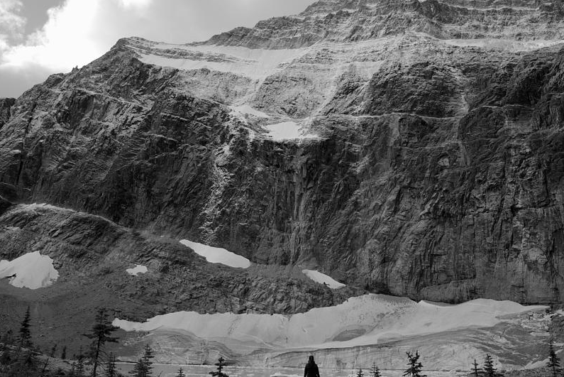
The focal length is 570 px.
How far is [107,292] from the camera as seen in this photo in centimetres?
7997

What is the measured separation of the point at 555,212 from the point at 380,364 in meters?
31.6

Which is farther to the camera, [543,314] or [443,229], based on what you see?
[443,229]

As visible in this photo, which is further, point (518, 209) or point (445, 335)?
point (518, 209)

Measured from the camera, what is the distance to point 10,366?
26.9 meters

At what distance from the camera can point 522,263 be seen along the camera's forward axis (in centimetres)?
7226

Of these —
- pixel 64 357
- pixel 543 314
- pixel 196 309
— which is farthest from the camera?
pixel 196 309

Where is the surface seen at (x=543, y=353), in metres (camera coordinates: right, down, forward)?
(26.42, 16.61, 56.57)

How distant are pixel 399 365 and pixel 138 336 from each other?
3220 cm

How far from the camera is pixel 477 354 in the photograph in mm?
57853

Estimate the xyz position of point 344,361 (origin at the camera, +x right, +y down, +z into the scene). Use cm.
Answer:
(680, 1886, 6148)

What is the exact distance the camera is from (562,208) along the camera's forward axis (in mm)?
71810

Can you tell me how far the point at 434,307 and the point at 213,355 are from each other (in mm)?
29381

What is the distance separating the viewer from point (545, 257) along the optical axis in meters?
70.6

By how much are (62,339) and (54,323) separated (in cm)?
508

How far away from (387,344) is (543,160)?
34.6m

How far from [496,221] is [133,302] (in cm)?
5077

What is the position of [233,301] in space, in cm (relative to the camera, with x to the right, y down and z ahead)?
(-684, 1577, 7934)

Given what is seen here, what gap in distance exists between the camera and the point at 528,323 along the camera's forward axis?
64.2m

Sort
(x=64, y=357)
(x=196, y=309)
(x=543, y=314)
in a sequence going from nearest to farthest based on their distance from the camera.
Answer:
(x=64, y=357), (x=543, y=314), (x=196, y=309)

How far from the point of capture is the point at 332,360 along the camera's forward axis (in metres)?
62.0

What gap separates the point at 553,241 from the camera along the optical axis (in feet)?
233

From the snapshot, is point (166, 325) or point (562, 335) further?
point (166, 325)
